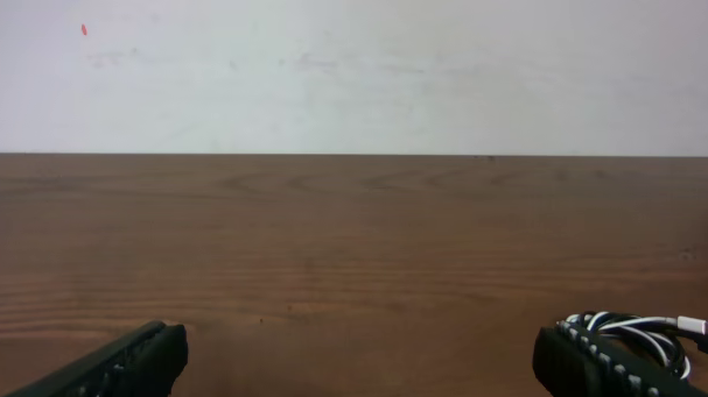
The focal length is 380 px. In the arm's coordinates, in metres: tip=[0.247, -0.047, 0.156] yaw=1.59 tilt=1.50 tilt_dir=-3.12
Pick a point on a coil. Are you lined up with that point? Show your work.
Coil: pixel (640, 332)
Spot straight below the gripper: below the picture
Error right in the picture ≈ 0.248 m
Error up in the picture ≈ 0.156 m
Picture right, in the arm's axes = (cos(yaw), sin(yaw)) = (cos(1.59), sin(1.59)) = (-0.019, 1.000)
Picture up, in the arm's axes = (-sin(yaw), cos(yaw)) = (-1.000, -0.019)
Move = error right × picture right + error up × picture up = 0.248 × (-0.019, 1.000) + 0.156 × (-1.000, -0.019) = (-0.161, 0.245) m
Target = tip + move = (0.247, -0.047) + (-0.161, 0.245) = (0.086, 0.198) m
Distance to move = √((-0.161)² + 0.245²) = 0.293 m
Lined up (within 0.02 m)? 0.293 ≥ 0.02, so no
